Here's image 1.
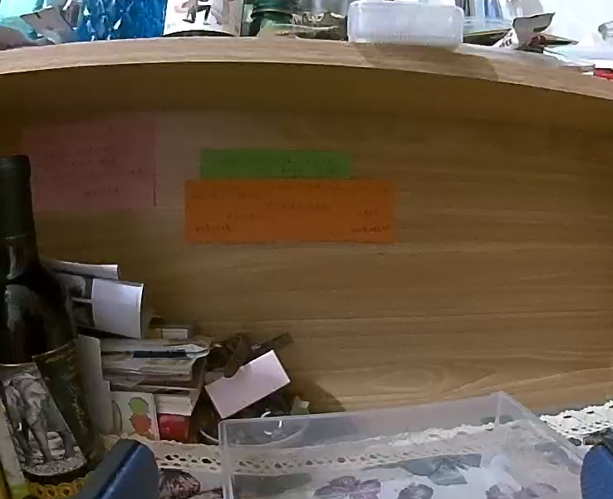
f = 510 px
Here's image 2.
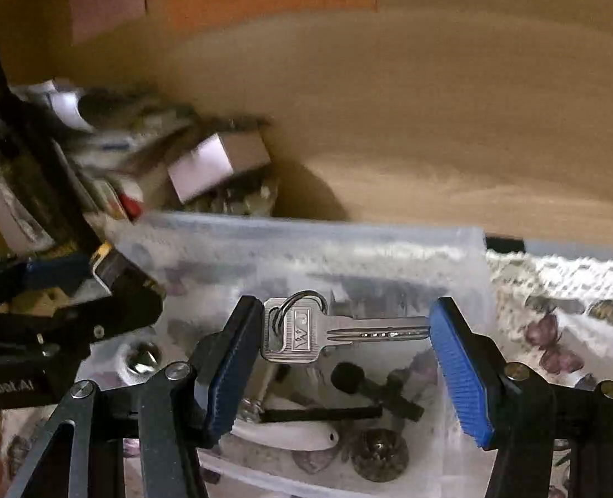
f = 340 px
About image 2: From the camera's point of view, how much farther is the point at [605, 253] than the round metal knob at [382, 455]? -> 0.050 m
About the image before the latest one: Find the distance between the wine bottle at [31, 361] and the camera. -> 0.295 m
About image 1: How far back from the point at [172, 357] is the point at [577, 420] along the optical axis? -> 0.081 m
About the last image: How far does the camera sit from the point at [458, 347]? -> 0.089 m
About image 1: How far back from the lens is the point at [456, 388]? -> 0.539 m
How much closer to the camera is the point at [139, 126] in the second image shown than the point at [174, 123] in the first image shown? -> 0.176 m
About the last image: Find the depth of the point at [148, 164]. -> 0.279 m
